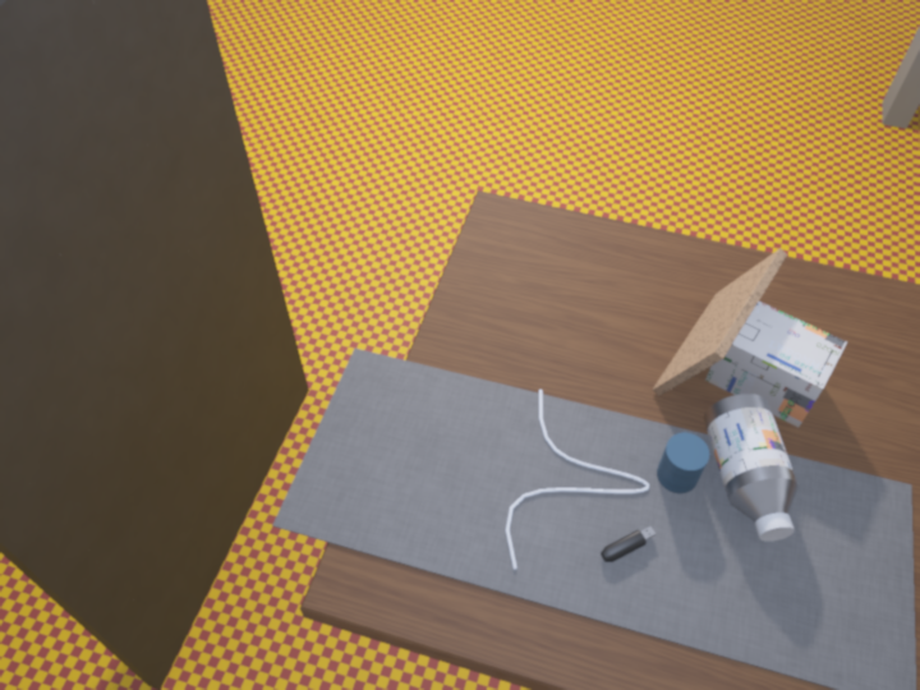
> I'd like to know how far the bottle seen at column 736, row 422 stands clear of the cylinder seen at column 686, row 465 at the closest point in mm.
12
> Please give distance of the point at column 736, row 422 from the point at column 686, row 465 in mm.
64
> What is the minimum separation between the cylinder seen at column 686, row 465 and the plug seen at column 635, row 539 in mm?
47
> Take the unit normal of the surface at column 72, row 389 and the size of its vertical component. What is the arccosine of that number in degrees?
90
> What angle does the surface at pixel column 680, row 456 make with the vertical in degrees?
90
